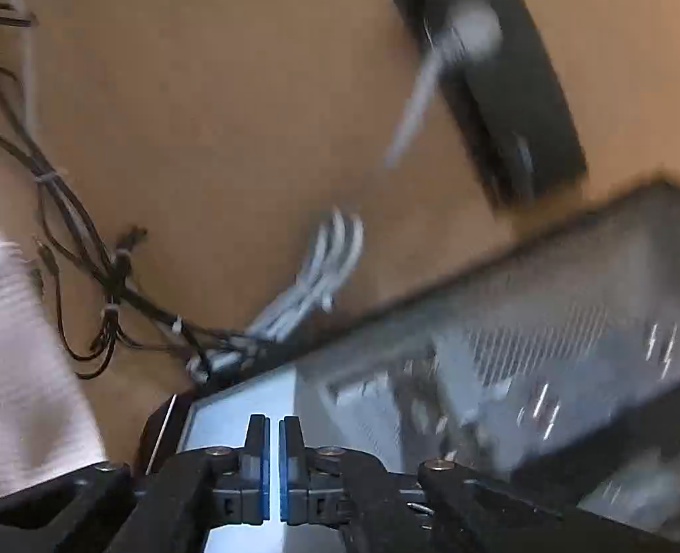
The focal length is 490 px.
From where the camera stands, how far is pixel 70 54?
303 millimetres

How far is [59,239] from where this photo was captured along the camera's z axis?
1.065 ft

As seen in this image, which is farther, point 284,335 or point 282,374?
point 284,335

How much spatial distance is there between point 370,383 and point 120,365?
7.30 inches

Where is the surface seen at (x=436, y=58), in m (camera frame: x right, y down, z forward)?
(0.058, -0.126, 0.269)

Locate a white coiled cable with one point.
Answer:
(312, 277)

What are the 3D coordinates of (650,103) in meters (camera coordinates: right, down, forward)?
(0.262, -0.145, 0.340)

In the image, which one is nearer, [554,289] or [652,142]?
[554,289]

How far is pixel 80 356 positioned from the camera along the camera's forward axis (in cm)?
30.3

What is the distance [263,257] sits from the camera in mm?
401

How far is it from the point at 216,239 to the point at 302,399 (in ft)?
0.49

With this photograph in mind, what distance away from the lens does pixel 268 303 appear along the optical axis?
42.0 centimetres

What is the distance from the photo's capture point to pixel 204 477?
80 mm

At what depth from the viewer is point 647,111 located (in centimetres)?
34.3

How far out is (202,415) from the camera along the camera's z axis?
0.33 metres

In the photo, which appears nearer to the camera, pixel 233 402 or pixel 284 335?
pixel 233 402

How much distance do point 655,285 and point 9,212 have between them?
1.327ft

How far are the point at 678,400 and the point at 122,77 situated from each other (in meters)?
0.39
